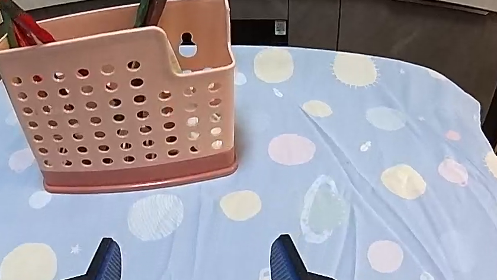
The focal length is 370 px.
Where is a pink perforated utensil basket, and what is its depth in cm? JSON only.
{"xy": [112, 107], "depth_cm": 27.2}
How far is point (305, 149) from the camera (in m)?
0.345
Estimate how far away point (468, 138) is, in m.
0.336
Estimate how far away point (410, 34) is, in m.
0.730
